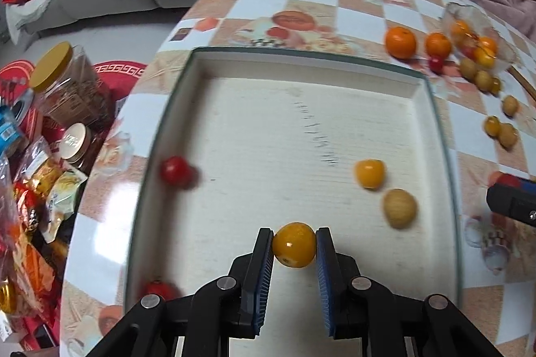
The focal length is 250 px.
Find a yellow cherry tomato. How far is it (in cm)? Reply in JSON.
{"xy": [293, 244], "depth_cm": 11.0}
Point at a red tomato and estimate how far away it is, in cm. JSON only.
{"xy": [175, 170], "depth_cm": 15.8}
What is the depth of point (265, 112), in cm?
20.2
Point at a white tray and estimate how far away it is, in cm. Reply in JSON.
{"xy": [275, 130], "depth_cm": 19.5}
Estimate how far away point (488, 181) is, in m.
0.20
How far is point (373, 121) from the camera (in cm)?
20.7
